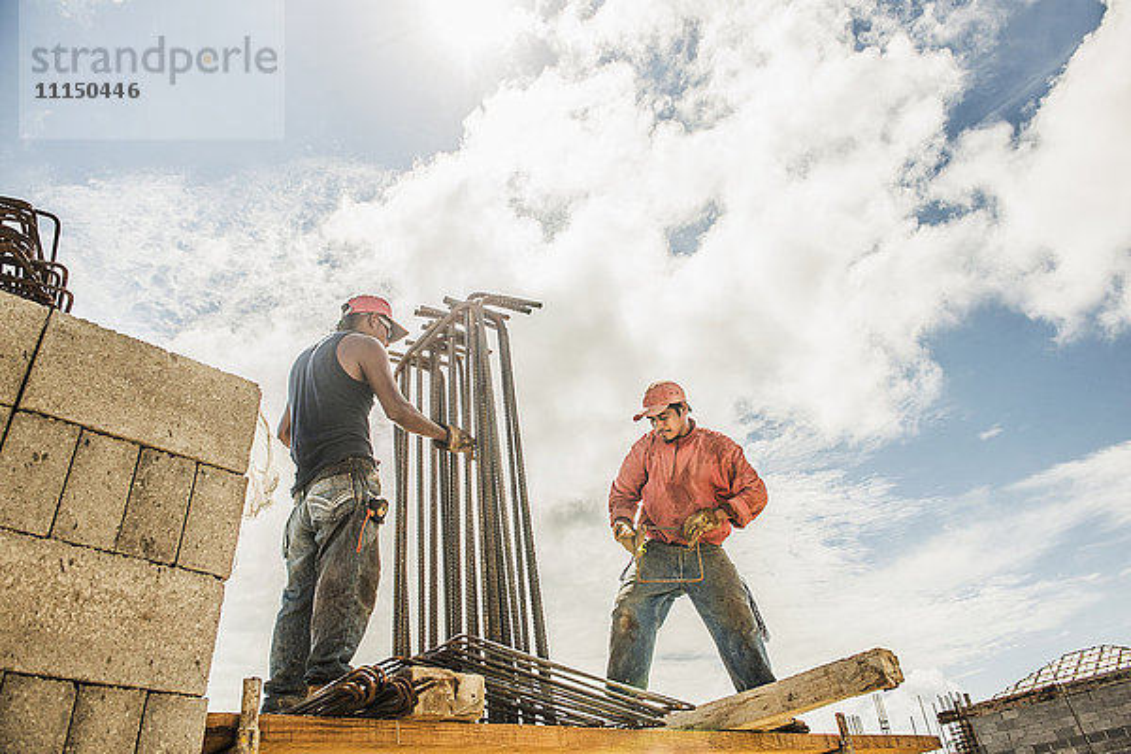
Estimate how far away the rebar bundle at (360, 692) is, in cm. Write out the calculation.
Endpoints: (288, 714), (433, 685)
Real span ≈ 41.6 cm
Apparent span = √((433 - 288)² + (714 - 685)²) = 148 px
Focal length ≈ 750 px
Distance from the camera = focal length × real span / apparent span = 750 × 41.6 / 148 = 210.8 cm
